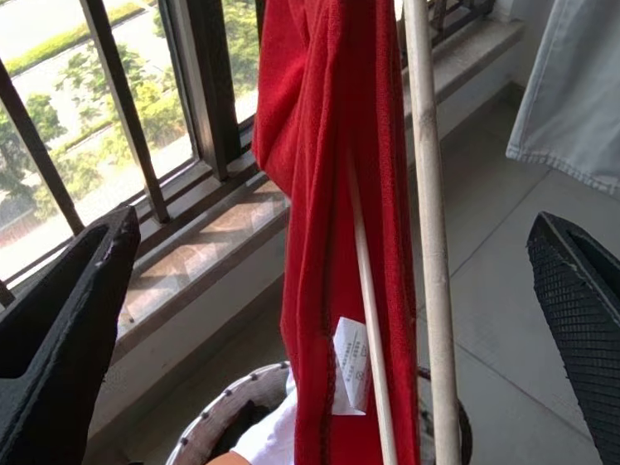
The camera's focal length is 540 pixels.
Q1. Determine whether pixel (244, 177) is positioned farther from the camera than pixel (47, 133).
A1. Yes

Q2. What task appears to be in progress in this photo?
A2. Laundry appears to be being handled, with a red garment held up above a basket.

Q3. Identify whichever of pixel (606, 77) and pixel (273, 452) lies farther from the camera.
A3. Pixel (606, 77)

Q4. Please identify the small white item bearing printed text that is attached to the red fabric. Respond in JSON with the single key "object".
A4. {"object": "garment label"}

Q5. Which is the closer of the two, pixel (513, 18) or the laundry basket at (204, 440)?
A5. The laundry basket at (204, 440)

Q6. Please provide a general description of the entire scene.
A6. A red garment hangs in the centre of the view beside pale rod-like sticks, with a basket containing white and dark fabric below it. Dark railings and a ledge run along the left, with greenery visible outside, while grey floor tiles and a pale hanging cloth are on the right. Two black gripper fingers frame the view at the left and right edges.

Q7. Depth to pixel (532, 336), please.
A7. 92.3 centimeters

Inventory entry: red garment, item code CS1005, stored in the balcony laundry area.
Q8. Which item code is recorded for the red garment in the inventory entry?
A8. The recorded item code is CS1005.

